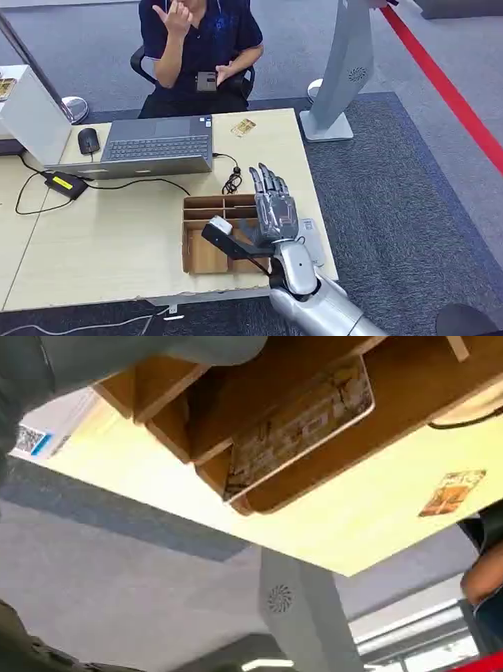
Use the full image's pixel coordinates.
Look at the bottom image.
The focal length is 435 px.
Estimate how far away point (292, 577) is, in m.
1.363
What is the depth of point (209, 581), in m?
2.198
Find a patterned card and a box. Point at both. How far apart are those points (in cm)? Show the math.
Patterned card: pixel (299, 419), depth: about 14.2 cm
Box: pixel (163, 384), depth: about 15.7 cm
Offset across the image: about 5.2 cm
Depth offset = 15.7 - 14.2 = 1.5 cm
Total distance = sqrt(offset across the image^2 + depth offset^2) = sqrt(5.2^2 + 1.5^2) = 5.4 cm
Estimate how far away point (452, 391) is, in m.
0.145
